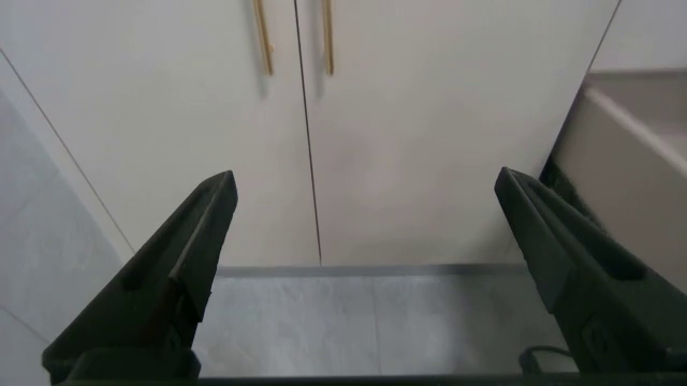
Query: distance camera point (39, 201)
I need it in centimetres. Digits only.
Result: 50.9
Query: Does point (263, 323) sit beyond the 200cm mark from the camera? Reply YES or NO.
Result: NO.
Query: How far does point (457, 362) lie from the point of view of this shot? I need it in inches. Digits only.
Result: 25.7
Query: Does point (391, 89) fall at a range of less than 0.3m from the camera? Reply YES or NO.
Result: NO.
